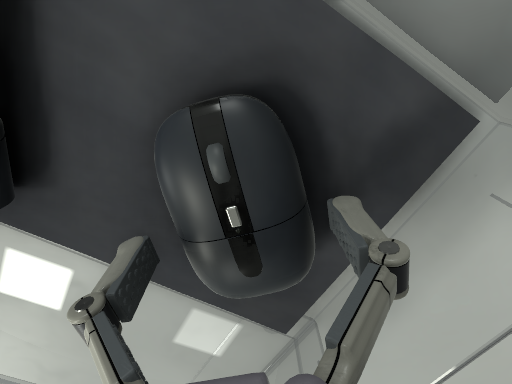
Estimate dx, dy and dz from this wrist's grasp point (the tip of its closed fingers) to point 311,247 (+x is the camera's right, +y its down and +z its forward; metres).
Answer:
(0.033, 0.006, 0.001)

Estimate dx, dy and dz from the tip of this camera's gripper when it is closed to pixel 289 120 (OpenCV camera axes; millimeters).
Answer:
(23, -53, 3)

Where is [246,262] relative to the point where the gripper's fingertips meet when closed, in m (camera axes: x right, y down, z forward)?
(0.003, 0.010, -0.009)

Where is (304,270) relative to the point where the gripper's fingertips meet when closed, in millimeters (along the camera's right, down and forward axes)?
(30, 17, 3)

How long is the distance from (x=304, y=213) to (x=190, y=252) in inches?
2.06

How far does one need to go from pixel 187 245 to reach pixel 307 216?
0.05 metres

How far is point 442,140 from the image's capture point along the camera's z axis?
0.14 m

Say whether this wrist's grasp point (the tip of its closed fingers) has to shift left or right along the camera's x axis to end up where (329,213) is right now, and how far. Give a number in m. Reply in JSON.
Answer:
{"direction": "right", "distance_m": 0.040}

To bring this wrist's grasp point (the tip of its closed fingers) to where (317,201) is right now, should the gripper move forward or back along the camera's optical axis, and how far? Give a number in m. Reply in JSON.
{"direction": "forward", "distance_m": 0.021}

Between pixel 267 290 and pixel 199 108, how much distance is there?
86 mm

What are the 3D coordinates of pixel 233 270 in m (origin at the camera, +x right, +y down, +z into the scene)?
(-0.010, 0.034, 0.121)

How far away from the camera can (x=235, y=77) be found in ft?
0.40

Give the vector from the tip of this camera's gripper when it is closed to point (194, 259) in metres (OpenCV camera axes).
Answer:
(-0.020, 0.010, -0.004)

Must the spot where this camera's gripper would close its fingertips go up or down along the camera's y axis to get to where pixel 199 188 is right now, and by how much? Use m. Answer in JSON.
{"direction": "up", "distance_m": 0.021}

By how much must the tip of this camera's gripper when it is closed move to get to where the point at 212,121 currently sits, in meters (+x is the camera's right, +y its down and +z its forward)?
(-0.009, -0.046, -0.022)

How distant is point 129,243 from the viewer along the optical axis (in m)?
0.12

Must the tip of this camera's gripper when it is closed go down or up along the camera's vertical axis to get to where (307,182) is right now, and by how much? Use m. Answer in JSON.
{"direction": "up", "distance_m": 0.025}

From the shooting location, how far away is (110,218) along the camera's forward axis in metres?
0.15

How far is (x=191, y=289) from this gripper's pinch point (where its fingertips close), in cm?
6.9

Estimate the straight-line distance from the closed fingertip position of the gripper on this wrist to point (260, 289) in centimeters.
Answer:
2.7
